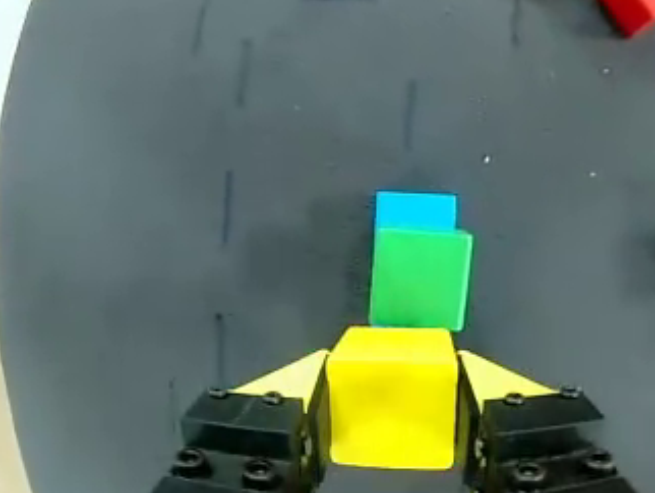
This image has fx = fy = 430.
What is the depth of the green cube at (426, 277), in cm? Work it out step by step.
Actual size ≈ 2.9 cm
Edges: (373, 274), (467, 281)
Size in the image = √((467 - 373)² + (281 - 274)²) = 94 px
Depth = focal length × actual size / size in the image = 430 × 2.9 / 94 = 13.3 cm
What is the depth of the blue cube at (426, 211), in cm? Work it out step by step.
Actual size ≈ 3.0 cm
Edges: (375, 210), (456, 212)
Size in the image = √((456 - 375)² + (212 - 210)²) = 81 px
Depth = focal length × actual size / size in the image = 430 × 3.0 / 81 = 15.9 cm
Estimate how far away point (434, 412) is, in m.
0.096
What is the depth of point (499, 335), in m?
0.183
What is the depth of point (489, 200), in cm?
18.6
